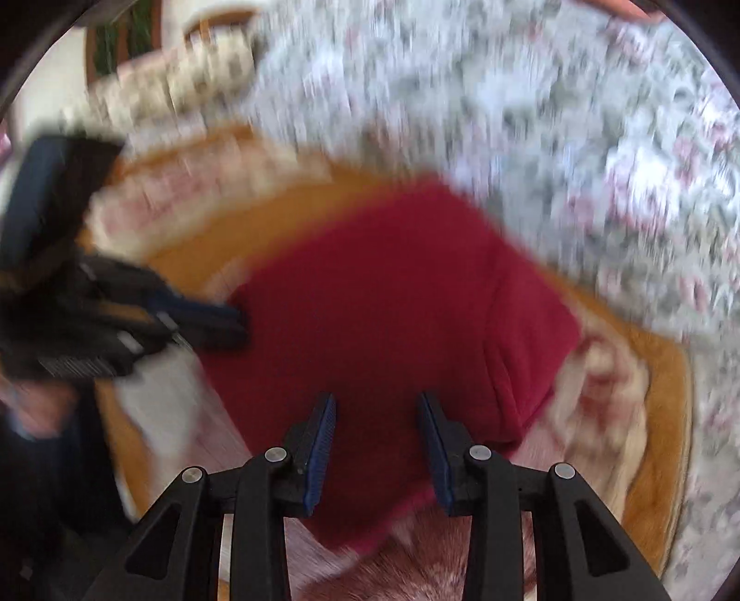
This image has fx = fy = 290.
distance from camera to point (246, 221) - 10.5 inches
point (325, 169) depth value - 15.1 inches
point (329, 326) observed depth - 5.7 inches
sensor-to-point (294, 500) distance - 2.4 inches
